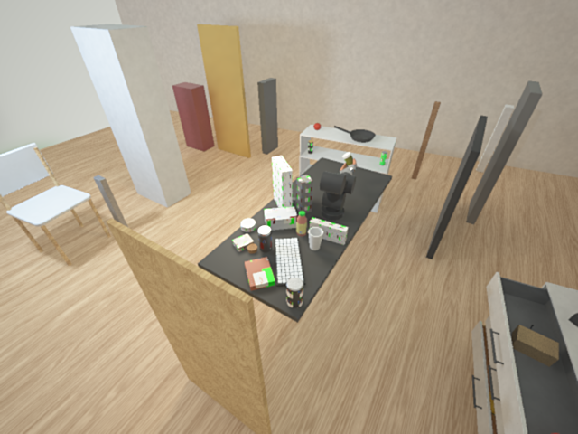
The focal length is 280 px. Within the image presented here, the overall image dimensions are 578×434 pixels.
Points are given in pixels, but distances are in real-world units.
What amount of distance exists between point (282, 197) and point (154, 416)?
1.36m

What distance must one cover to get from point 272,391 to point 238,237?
91.4 cm

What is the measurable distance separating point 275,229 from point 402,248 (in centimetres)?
145.5

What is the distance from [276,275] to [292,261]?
107mm

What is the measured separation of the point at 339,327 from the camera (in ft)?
6.24

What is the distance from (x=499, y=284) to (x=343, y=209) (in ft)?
2.77

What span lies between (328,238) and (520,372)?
0.97 meters

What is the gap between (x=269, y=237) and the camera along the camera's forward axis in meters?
1.35

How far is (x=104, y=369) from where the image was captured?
1697mm

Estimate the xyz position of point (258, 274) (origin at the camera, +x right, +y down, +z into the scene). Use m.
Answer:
(-0.136, 0.258, 1.263)

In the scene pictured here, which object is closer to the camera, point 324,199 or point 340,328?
point 324,199

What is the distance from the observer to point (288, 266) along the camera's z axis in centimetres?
132.1

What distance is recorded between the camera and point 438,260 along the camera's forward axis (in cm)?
237.6

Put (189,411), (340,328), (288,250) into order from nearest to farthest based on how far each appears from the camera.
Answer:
1. (288,250)
2. (189,411)
3. (340,328)

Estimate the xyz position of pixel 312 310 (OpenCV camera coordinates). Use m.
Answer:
(0.171, 0.668, 2.007)

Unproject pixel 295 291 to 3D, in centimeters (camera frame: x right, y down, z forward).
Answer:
(2.6, 28.9, 108.8)

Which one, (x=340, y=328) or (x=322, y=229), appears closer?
(x=322, y=229)

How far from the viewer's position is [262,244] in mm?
1371

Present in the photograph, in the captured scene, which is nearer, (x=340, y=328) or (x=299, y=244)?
(x=299, y=244)

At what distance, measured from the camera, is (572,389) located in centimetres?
110.1

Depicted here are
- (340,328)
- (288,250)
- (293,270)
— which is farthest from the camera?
(340,328)

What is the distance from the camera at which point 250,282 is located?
4.027ft

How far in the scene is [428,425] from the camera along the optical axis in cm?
146.9
